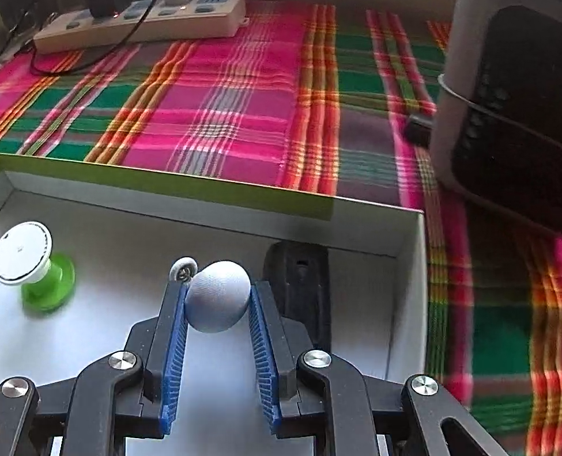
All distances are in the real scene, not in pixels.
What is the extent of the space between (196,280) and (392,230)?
8.3cm

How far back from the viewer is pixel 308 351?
0.086 metres

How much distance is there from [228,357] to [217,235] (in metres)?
0.059

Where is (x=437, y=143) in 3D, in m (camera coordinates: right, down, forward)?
(0.084, -0.042, 0.171)

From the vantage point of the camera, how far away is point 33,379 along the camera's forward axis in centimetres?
12.1

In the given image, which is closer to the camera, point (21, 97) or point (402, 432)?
point (402, 432)

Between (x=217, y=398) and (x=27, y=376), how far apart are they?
0.292ft

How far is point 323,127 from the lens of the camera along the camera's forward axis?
0.720 feet

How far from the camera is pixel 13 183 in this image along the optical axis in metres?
0.180

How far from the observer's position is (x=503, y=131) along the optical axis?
0.137 metres

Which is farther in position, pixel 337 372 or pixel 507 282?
pixel 507 282

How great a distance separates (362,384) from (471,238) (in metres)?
0.131

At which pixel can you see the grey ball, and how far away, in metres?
(218, 296), 0.108 metres

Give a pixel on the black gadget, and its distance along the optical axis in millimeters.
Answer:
(298, 286), 132 millimeters

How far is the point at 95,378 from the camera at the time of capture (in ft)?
0.219

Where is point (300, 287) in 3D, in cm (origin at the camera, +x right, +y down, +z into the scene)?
(0.7, 2.2, 13.2)

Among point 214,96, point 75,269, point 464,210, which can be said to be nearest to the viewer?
point 75,269

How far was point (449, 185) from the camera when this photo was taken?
17.8 cm

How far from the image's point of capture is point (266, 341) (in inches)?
3.55
